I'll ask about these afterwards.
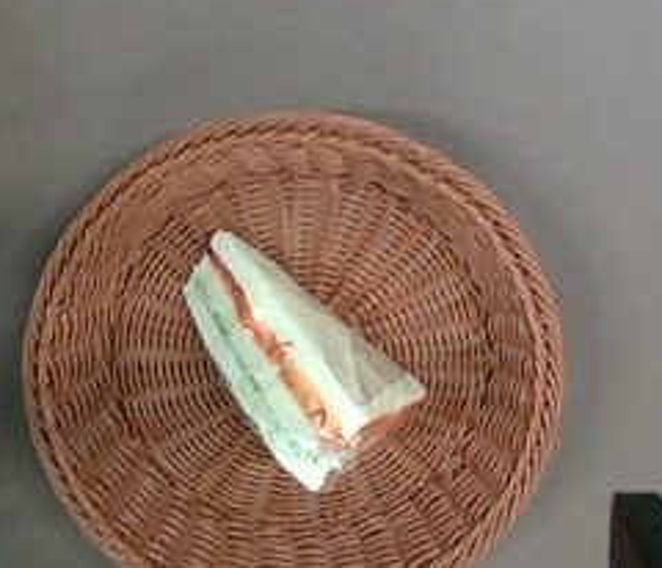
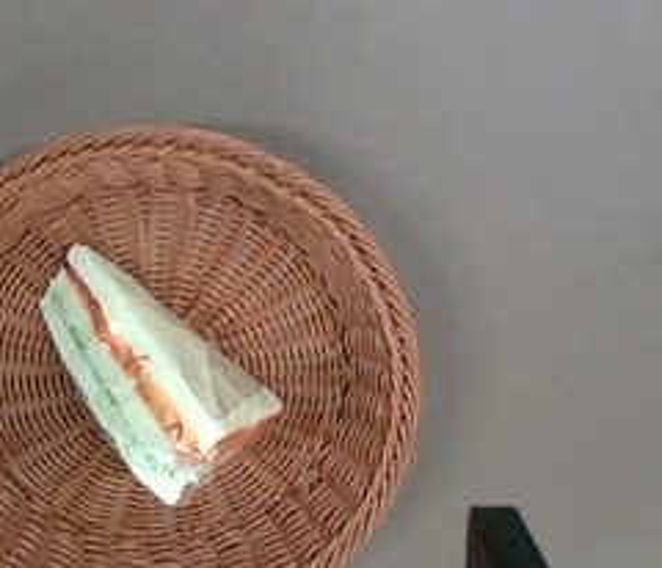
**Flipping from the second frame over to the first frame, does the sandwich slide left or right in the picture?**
right

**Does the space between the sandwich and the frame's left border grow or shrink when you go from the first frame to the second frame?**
shrink

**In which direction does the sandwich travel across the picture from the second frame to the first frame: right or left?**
right

